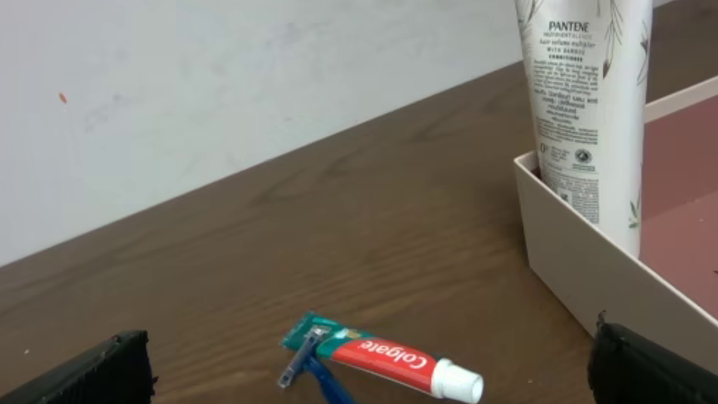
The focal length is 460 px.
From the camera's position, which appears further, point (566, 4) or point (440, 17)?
point (440, 17)

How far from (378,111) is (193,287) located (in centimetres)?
33.9

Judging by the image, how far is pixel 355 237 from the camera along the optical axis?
422 millimetres

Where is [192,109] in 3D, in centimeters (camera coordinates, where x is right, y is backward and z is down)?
(-20.9, -57.5, -11.6)

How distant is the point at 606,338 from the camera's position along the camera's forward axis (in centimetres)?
9.0

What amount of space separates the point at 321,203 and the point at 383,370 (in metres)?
0.238

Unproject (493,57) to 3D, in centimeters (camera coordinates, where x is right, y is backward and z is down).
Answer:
(18.7, -63.6, -20.2)

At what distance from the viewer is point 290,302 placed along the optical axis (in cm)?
37.7

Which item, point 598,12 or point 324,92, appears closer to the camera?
point 598,12

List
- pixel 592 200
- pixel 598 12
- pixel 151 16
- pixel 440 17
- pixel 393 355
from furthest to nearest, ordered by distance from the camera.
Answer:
1. pixel 440 17
2. pixel 151 16
3. pixel 393 355
4. pixel 592 200
5. pixel 598 12

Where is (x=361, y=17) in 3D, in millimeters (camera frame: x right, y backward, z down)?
(3, -570, -231)

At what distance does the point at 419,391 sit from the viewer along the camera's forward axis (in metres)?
0.277

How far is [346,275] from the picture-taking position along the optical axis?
0.381 m

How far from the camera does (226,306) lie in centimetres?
39.6

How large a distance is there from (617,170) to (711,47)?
1.371 feet

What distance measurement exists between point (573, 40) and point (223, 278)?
347mm

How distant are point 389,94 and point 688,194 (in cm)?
38.4

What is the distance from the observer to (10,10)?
48.5 cm

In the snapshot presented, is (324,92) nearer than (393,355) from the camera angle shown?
No

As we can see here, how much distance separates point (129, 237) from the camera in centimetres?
55.9

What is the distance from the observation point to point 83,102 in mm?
542

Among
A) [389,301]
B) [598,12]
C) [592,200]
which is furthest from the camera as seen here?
[389,301]

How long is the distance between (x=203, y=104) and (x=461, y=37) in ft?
1.147
